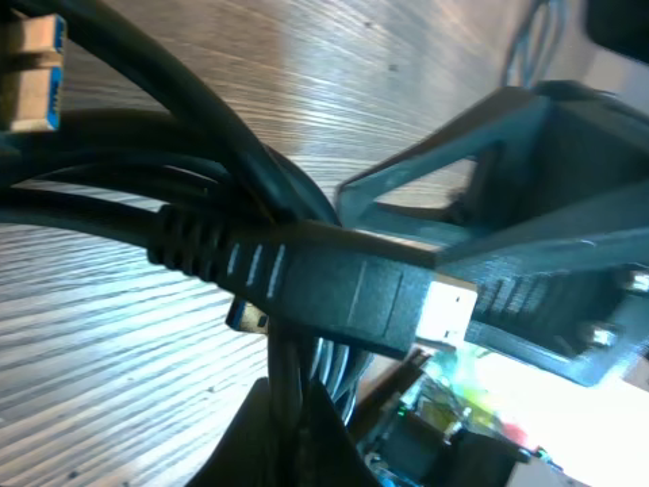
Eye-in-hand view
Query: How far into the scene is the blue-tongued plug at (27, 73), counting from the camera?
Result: The image puts the blue-tongued plug at (27, 73) at a depth of 6.0cm.
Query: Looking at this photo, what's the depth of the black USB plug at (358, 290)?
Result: The camera sees the black USB plug at (358, 290) at a depth of 8.5cm.
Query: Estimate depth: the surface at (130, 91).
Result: Seen from the camera, the surface at (130, 91) lies at a depth of 11.8cm.
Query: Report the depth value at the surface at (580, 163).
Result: The z-distance from the camera to the surface at (580, 163) is 14.5cm.
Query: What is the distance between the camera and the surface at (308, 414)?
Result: Along the camera's viewing axis, the surface at (308, 414) is 7.5cm out.
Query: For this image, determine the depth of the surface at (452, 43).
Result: Looking through the camera, the surface at (452, 43) is about 28.2cm away.
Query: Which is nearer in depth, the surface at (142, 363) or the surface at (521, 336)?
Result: Of the surface at (142, 363) and the surface at (521, 336), the lower depth value goes to the surface at (521, 336).
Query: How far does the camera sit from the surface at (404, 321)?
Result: Along the camera's viewing axis, the surface at (404, 321) is 8.7cm out.
